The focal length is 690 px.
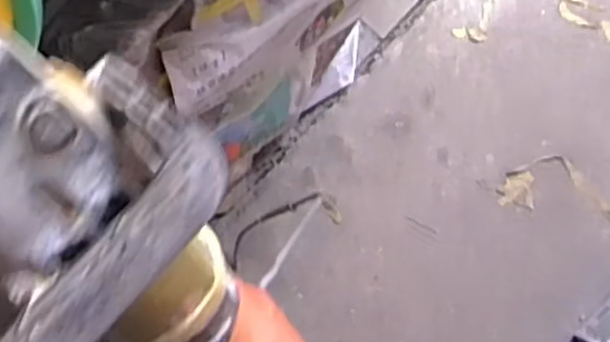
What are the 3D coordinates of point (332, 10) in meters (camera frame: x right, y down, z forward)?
(0.037, -0.205, 0.886)

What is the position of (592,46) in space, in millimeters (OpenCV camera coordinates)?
(539, -234, 1260)

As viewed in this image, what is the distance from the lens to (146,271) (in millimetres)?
238

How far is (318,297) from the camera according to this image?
49.37 inches

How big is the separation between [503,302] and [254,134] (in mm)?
564

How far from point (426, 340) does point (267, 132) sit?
0.481m

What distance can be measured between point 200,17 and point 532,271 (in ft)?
2.919

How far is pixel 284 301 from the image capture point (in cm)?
125.6

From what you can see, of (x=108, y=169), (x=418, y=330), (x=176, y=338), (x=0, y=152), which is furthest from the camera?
(x=418, y=330)

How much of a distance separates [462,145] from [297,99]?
1.093 ft

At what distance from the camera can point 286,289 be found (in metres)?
1.258

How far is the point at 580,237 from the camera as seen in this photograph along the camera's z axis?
1.252 m

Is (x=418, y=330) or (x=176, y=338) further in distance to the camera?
(x=418, y=330)

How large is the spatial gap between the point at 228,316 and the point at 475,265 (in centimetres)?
89.0

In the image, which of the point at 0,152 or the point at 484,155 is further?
the point at 484,155

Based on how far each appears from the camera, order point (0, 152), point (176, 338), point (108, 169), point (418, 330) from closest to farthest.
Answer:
point (0, 152) < point (108, 169) < point (176, 338) < point (418, 330)

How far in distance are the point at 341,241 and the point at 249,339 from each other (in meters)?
0.778

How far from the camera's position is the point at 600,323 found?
1156 millimetres

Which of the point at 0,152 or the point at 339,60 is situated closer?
the point at 0,152

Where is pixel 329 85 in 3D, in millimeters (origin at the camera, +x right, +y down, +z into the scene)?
(47, -159, 1284)

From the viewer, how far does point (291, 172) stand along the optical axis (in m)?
1.285

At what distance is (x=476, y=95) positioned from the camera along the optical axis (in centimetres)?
127.2

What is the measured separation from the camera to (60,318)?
22.8cm
